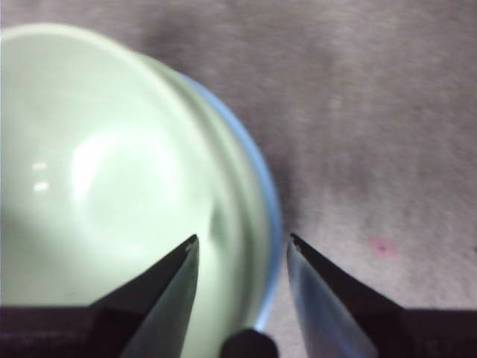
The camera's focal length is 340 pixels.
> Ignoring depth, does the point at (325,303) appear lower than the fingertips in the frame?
yes
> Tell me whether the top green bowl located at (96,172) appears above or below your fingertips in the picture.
above
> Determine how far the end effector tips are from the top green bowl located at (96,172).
10 cm
